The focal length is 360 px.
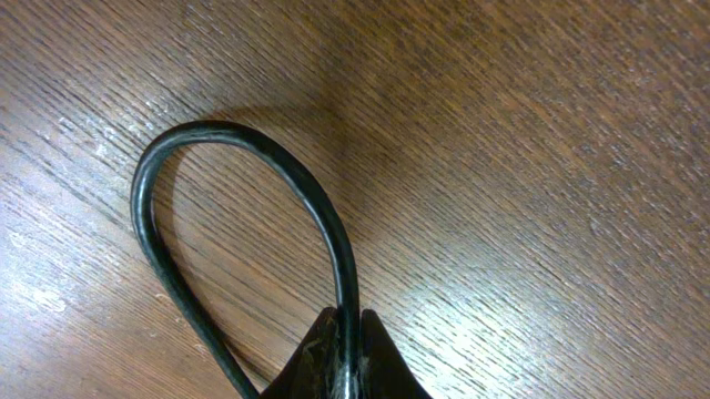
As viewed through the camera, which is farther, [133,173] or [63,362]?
[63,362]

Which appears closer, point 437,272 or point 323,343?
point 323,343

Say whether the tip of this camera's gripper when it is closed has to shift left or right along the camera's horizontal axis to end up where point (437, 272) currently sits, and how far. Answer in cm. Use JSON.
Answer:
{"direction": "right", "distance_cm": 2.6}

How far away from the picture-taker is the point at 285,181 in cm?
9.5

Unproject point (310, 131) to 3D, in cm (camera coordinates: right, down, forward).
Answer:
(-1.3, -1.9, 9.8)

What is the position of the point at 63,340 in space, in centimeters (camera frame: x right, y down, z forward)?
(-12.9, 6.2, 15.7)

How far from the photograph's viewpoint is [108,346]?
153 mm

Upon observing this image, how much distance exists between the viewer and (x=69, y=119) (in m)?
0.11

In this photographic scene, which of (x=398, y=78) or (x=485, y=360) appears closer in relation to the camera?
(x=398, y=78)

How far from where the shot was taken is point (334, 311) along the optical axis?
9.0 cm

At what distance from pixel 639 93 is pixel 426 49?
0.05m

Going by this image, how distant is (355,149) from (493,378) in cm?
9.3

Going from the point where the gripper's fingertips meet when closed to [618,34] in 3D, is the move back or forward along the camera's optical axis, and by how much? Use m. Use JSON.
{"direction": "back", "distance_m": 0.018}

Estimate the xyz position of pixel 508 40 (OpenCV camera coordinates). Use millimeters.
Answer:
(34, -36, 81)

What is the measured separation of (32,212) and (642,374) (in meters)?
0.21

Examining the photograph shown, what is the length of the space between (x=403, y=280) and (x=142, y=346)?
0.380ft

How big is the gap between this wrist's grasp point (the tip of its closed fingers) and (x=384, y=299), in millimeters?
24

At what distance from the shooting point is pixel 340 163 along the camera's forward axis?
0.10m

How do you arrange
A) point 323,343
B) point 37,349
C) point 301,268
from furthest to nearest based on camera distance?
1. point 37,349
2. point 301,268
3. point 323,343

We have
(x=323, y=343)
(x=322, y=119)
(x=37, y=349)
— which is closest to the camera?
(x=323, y=343)

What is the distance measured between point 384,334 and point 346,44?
0.222 feet

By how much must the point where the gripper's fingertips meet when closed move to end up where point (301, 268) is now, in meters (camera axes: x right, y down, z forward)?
(-0.017, -0.011, 0.023)

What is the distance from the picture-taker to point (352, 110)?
0.09 metres

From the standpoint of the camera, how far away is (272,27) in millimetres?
89

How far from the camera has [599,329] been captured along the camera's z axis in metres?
0.11

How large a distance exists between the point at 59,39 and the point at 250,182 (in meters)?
0.07

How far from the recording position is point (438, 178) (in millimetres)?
97
